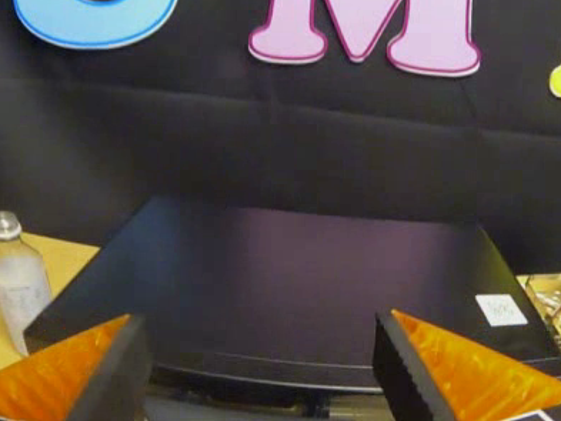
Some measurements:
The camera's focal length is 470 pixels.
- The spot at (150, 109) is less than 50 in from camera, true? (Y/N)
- Y.
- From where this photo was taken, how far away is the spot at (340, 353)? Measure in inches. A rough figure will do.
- About 10 in from the camera.
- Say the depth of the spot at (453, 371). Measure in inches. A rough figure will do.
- I'd say 4 in.
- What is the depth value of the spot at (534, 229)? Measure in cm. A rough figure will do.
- Around 77 cm.
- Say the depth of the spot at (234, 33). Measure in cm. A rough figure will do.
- Close to 61 cm.
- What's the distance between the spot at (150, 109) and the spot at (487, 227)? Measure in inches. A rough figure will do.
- My estimate is 24 in.
